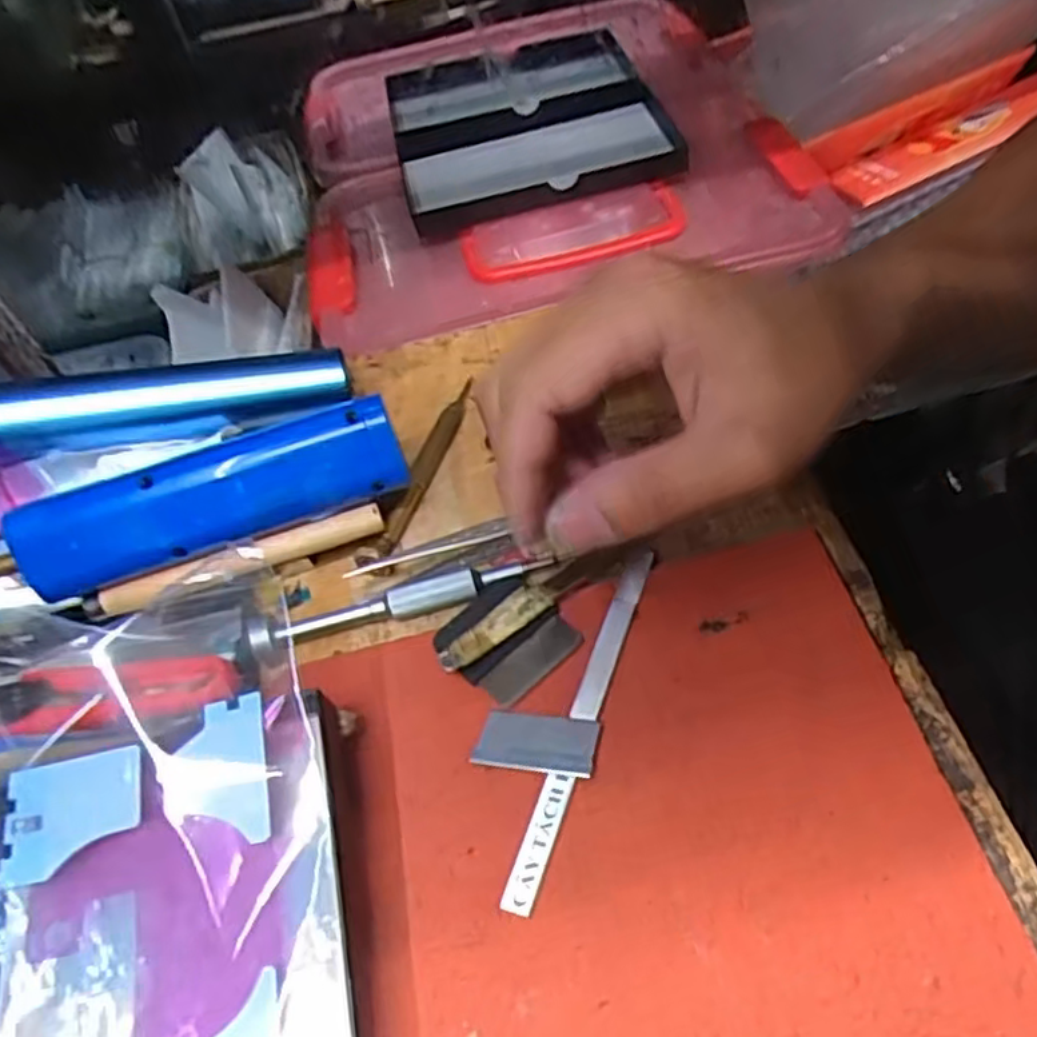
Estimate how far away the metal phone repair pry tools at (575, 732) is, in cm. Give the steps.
Opposite edges: (652, 552), (500, 906)
Real size ≈ 12.3 cm
Size in the image = √((652 - 500)² + (906 - 552)²) = 385 px
Focal length ≈ 820 px
Distance = focal length · real size / size in the image = 820 · 12.3 / 385 = 26.2 cm
